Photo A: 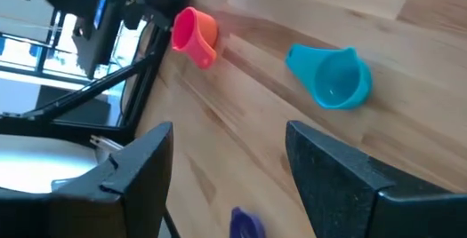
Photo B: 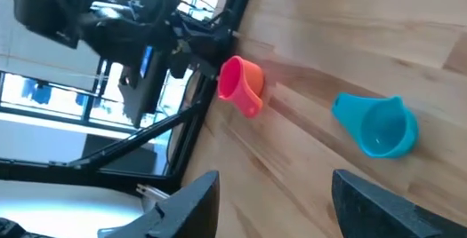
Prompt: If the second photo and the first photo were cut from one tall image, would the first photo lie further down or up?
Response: down

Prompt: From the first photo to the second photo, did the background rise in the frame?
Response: no

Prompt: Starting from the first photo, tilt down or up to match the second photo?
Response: up

